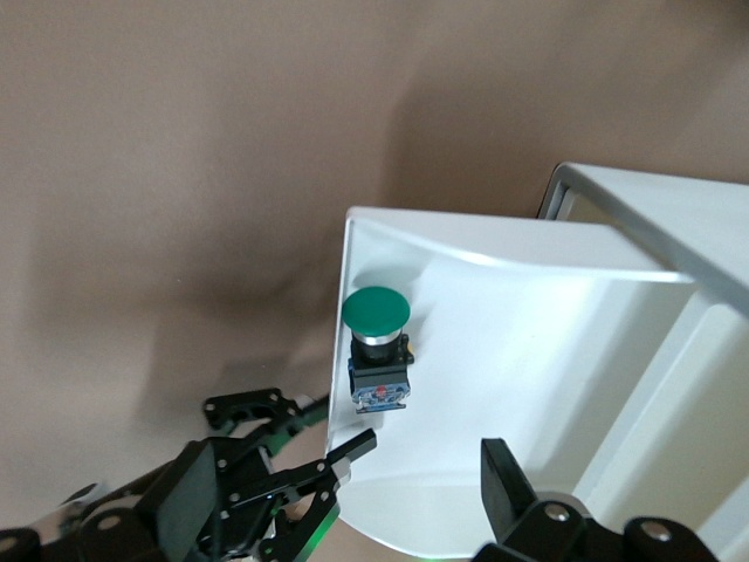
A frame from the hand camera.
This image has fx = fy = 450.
1. How much do I need to move up or down, in my own frame, to center the gripper on the green button seen at column 376, row 310?
3.3 cm up
2. Sideways distance, fingertips to the green button seen at column 376, row 310?
1.1 cm to the right
3. Tell me whether the jaws would still fall short of the green button seen at column 376, row 310 once pushed 20 cm along their axis.
No
